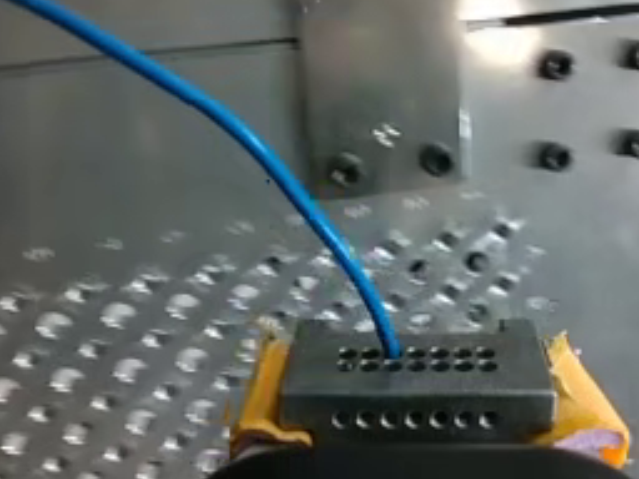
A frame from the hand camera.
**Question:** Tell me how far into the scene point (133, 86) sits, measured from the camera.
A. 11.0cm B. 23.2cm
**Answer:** B. 23.2cm

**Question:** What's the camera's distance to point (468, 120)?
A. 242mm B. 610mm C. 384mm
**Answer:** A. 242mm

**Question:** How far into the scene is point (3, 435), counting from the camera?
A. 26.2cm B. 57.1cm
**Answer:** A. 26.2cm

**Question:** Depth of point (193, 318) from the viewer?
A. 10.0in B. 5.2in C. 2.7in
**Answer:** A. 10.0in

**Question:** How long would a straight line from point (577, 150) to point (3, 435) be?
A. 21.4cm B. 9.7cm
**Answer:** A. 21.4cm

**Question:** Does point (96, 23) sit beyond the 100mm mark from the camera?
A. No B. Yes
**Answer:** B. Yes

